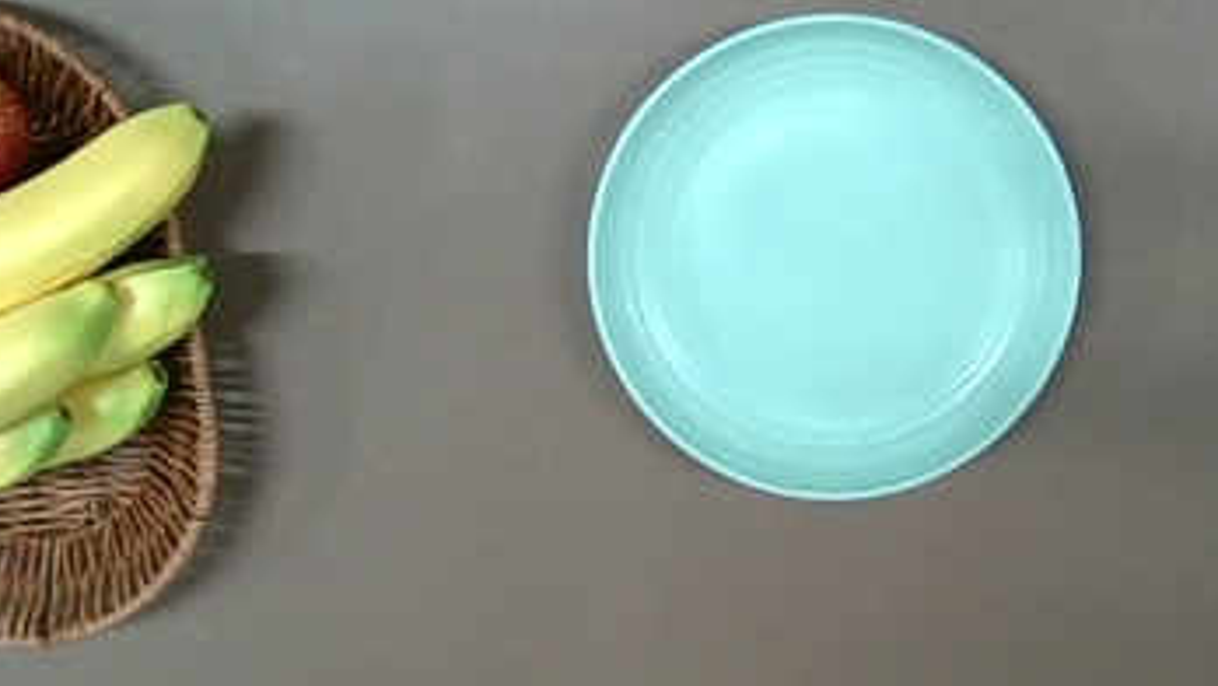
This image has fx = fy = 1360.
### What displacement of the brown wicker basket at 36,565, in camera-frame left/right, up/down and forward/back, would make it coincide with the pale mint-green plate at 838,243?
0.354 m to the right, 0.141 m up and 0.032 m back.

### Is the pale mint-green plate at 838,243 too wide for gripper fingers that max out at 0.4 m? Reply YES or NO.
NO.

